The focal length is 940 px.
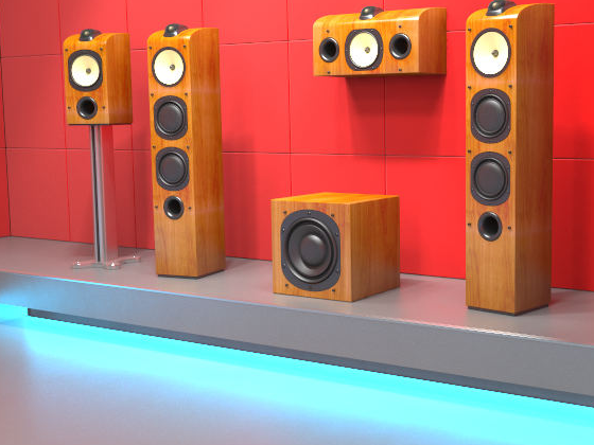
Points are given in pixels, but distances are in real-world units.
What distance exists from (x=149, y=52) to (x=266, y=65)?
0.59 metres

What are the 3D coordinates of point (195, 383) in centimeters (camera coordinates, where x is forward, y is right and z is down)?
(332, -35, 56)

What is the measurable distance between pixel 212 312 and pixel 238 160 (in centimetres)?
108

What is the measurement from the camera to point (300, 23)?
415cm

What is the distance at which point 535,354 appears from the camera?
2.79m

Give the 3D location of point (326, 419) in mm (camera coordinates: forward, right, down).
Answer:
(2885, 90, 603)

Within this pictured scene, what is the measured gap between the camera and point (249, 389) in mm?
3225

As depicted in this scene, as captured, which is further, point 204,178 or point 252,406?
point 204,178

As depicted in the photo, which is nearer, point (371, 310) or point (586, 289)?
point (371, 310)

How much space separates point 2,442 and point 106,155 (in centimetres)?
179

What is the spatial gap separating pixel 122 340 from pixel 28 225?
1688 mm

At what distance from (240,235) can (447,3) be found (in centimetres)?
149

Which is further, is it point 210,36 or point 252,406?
point 210,36

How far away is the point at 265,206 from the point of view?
172 inches

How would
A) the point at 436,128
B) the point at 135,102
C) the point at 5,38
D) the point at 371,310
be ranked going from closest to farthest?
the point at 371,310 → the point at 436,128 → the point at 135,102 → the point at 5,38

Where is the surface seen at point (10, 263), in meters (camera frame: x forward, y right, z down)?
(4.50, -1.33, 0.19)

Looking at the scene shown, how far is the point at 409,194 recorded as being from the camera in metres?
3.90

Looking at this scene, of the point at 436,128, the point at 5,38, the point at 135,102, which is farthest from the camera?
the point at 5,38

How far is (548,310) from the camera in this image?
10.4 feet

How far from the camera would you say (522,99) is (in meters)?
3.03

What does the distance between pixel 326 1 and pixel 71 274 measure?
1606 mm

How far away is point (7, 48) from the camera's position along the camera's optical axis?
5.34 meters

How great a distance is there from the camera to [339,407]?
2994mm
